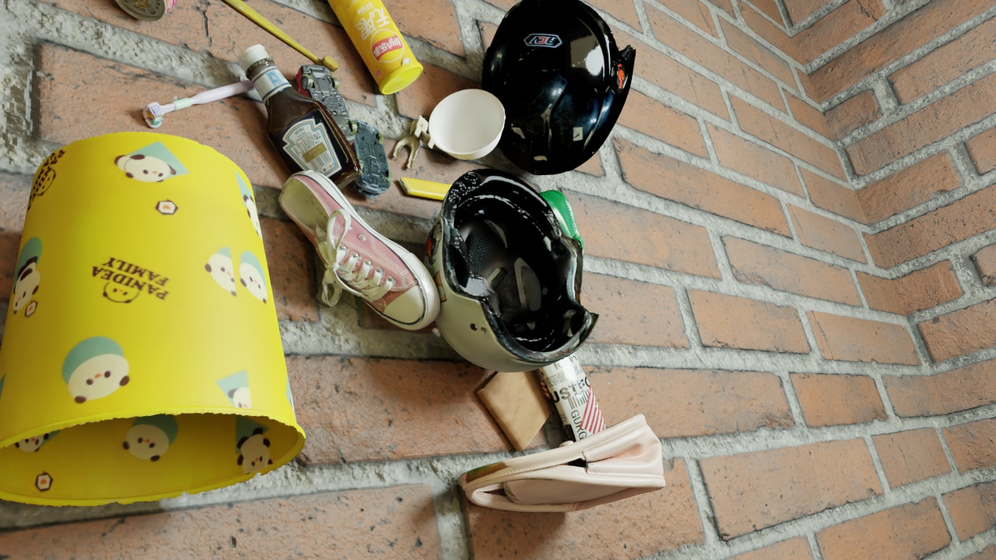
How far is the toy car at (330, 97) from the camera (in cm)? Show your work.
Edges: (297, 70), (355, 128)
Actual size ≈ 10.8 cm
Size in pixels = √((355 − 297)² + (128 − 70)²) = 82 px
Focal length ≈ 710 px
Distance from the camera = focal length × actual size ÷ size in pixels = 710 × 10.8 ÷ 82 = 93.5 cm
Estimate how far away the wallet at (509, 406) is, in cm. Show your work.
Edges: (492, 374), (536, 436)
Actual size ≈ 10.5 cm
Size in pixels = √((536 − 492)² + (436 − 374)²) = 76 px
Distance from the camera = focal length × actual size ÷ size in pixels = 710 × 10.5 ÷ 76 = 98.1 cm
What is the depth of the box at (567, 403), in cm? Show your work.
Edges: (555, 362), (589, 436)
Actual size ≈ 11.6 cm
Size in pixels = √((589 − 555)² + (436 − 362)²) = 81 px
Distance from the camera = focal length × actual size ÷ size in pixels = 710 × 11.6 ÷ 81 = 101.7 cm
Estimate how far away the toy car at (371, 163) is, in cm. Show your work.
Edges: (370, 125), (372, 196)
Actual size ≈ 9.6 cm
Size in pixels = √((372 − 370)² + (196 − 125)²) = 71 px
Distance from the camera = focal length × actual size ÷ size in pixels = 710 × 9.6 ÷ 71 = 96.0 cm
